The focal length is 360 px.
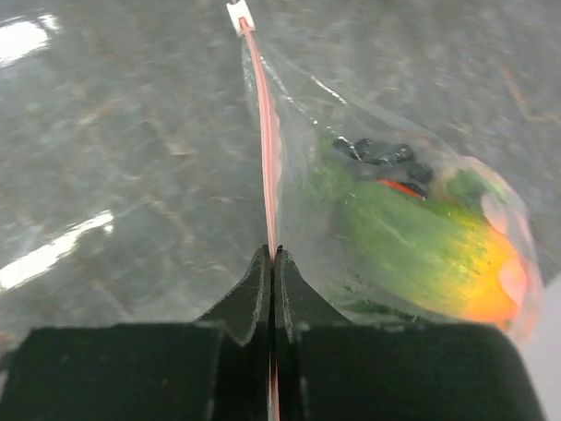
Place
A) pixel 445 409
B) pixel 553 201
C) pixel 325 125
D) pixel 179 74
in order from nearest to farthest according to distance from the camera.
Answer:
1. pixel 445 409
2. pixel 179 74
3. pixel 325 125
4. pixel 553 201

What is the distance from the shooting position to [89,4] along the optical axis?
236mm

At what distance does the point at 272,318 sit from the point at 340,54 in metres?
0.283

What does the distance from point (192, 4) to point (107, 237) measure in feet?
0.592

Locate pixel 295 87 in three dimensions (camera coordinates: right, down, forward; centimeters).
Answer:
(1.3, -10.3, 30.1)

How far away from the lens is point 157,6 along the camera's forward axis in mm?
253

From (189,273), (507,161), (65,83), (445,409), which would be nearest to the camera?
(445,409)

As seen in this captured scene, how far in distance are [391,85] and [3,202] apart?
0.324m

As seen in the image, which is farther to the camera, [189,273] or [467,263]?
[189,273]

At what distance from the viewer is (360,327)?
0.034 m

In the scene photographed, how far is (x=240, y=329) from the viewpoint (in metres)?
0.077

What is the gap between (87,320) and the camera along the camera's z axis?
25.8 cm

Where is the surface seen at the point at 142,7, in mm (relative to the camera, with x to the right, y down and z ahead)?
(-96, -141, 249)

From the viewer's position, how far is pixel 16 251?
0.236m

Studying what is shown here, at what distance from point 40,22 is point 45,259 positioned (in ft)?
0.507

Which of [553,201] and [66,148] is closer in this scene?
[66,148]

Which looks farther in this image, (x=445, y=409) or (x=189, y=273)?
(x=189, y=273)

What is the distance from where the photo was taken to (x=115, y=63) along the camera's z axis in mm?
247

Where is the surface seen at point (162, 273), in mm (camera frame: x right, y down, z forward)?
(-90, 48, 276)

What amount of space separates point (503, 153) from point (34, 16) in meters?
0.453

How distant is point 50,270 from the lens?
0.245 m

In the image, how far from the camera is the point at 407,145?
353 mm

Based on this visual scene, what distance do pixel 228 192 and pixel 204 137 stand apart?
0.047 m
